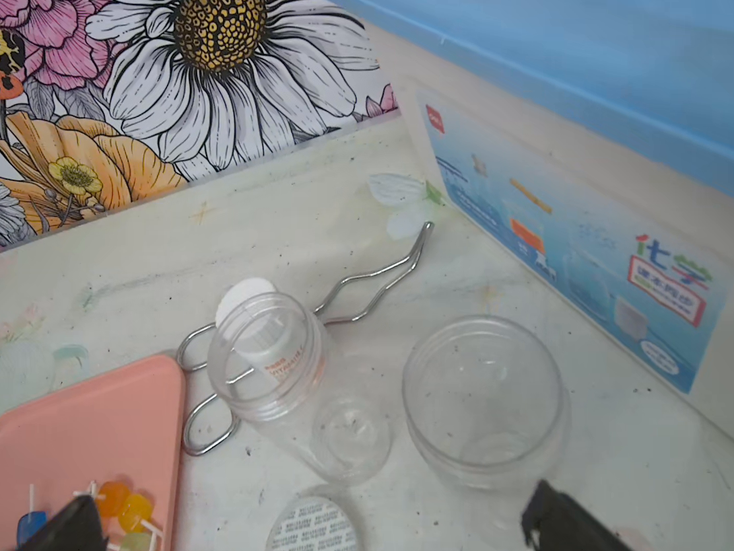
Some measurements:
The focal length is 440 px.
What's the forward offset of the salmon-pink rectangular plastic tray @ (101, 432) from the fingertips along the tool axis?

The salmon-pink rectangular plastic tray @ (101, 432): 0.199 m.

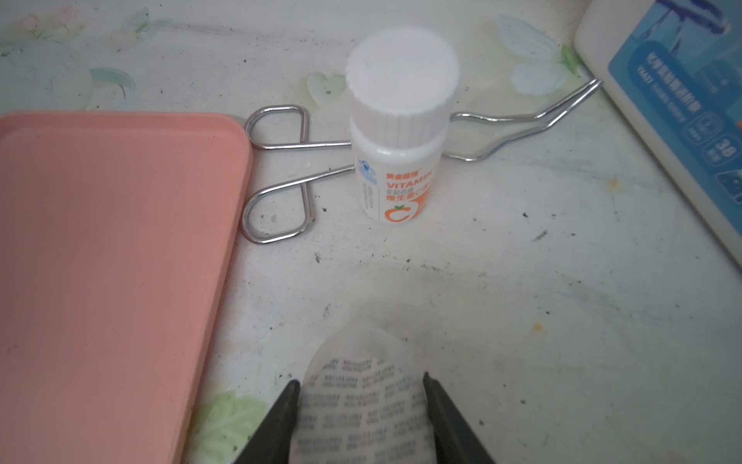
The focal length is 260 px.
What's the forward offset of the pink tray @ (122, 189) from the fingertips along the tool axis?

The pink tray @ (122, 189): 0.116 m.

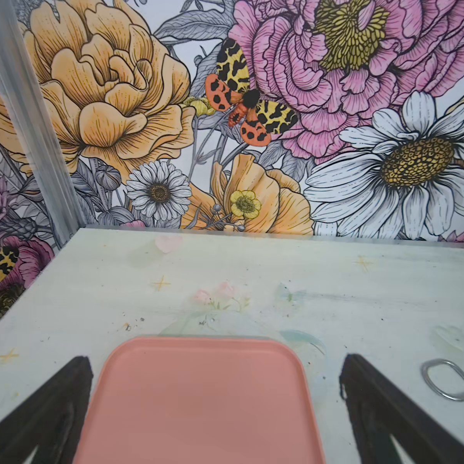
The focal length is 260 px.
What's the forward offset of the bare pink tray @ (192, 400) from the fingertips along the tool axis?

The bare pink tray @ (192, 400): 0.107 m.

